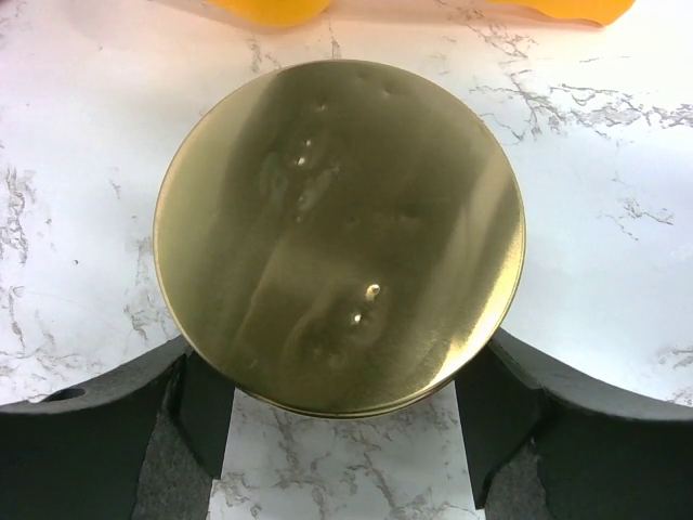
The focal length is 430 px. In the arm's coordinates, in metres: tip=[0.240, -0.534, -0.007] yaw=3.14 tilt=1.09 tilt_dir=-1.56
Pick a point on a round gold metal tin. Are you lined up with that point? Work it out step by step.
Round gold metal tin: at (340, 217)
Going straight down, the gripper lands at: (348, 314)
Error right in the picture ≈ 0.001 m
Error up in the picture ≈ 0.016 m
Picture right, in the arm's axes = (cos(yaw), sin(yaw)) = (cos(3.14), sin(3.14)) = (-1.000, 0.002)
Picture up, in the arm's axes = (-sin(yaw), cos(yaw)) = (-0.002, -1.000)
Move = error right × picture right + error up × picture up = 0.001 × (-1.000, 0.002) + 0.016 × (-0.002, -1.000) = (-0.001, -0.016) m
New position = tip + move = (0.240, -0.534) + (-0.001, -0.016) = (0.239, -0.550) m
Distance to move = √((-0.001)² + (-0.016)²) = 0.016 m
Lined up (within 0.02 m)? 0.016 < 0.02, so yes
